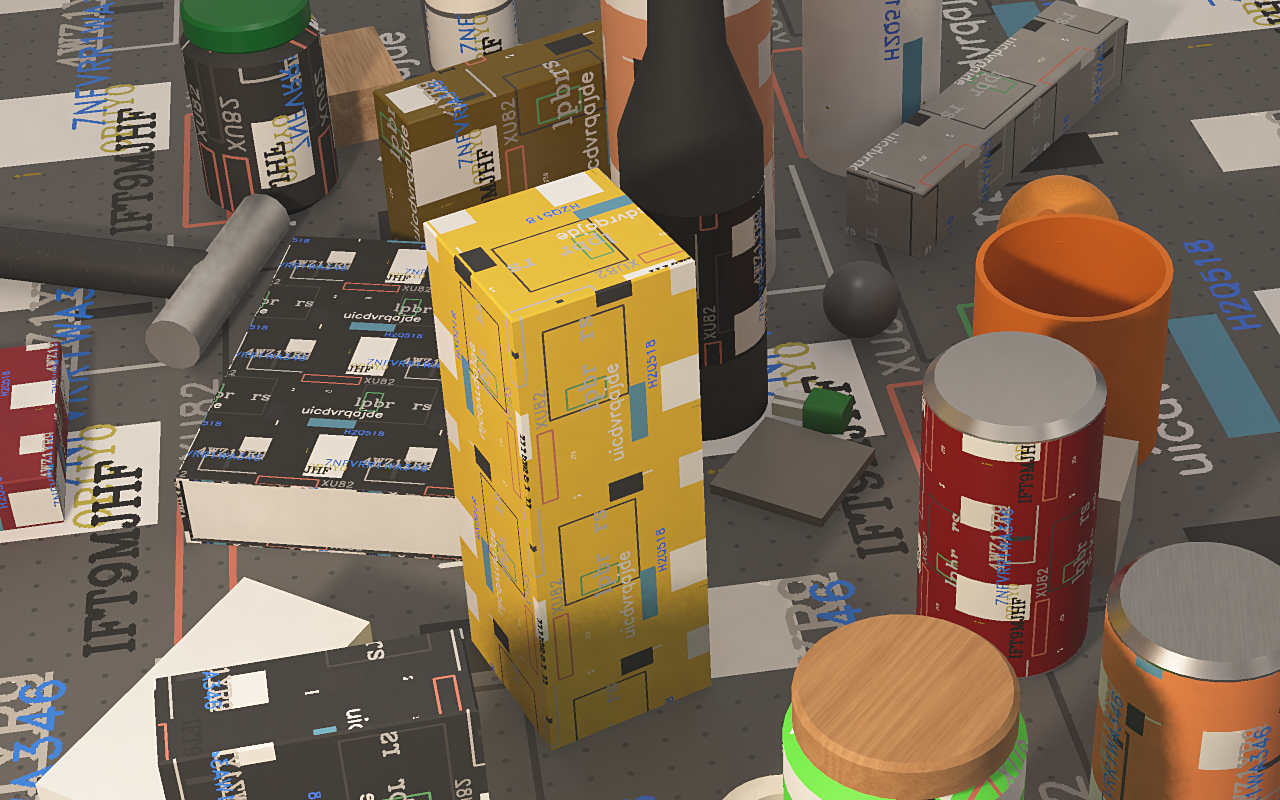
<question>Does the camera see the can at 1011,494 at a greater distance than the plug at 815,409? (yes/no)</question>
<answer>no</answer>
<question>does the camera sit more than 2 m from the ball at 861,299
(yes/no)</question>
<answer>no</answer>
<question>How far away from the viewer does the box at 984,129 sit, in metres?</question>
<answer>1.19 m</answer>
